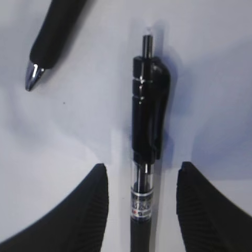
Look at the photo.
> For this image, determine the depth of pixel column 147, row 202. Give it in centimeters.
about 13.2 centimeters
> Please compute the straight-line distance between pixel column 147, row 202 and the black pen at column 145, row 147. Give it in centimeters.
about 3.3 centimeters
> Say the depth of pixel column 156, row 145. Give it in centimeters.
about 11.8 centimeters
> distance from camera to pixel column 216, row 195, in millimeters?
about 87 millimeters
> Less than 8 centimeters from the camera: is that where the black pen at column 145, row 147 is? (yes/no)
no
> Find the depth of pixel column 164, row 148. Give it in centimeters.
about 12.6 centimeters
